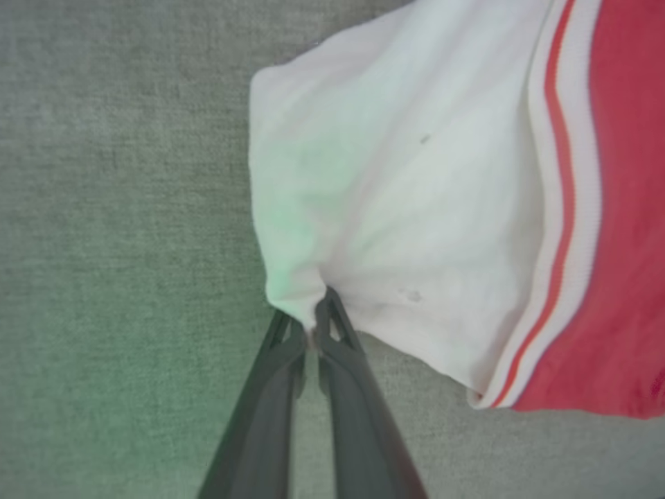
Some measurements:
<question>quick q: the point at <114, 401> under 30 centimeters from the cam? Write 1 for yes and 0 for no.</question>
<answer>1</answer>
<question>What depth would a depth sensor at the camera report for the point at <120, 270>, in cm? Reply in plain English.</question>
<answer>Judging by eye, the point at <120, 270> is 10.5 centimeters from the camera.</answer>
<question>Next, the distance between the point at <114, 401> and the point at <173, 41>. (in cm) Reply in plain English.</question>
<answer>The direct distance between the point at <114, 401> and the point at <173, 41> works out to 12.1 centimeters.</answer>
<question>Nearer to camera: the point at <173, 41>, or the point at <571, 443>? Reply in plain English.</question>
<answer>Between the point at <571, 443> and the point at <173, 41>, the nearer to the camera turns out to be the point at <173, 41>.</answer>
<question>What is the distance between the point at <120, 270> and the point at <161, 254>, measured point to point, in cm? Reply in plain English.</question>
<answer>The point at <120, 270> and the point at <161, 254> sit about 1.4 centimeters from each other.</answer>
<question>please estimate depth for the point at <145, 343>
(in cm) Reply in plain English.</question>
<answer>The estimated depth of the point at <145, 343> from the camera is 11.2 centimeters.</answer>
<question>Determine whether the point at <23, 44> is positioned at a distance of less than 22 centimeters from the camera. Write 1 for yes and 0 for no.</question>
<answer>1</answer>
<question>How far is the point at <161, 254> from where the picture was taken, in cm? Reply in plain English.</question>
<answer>The distance between the lens and the point at <161, 254> is 10.6 centimeters.</answer>
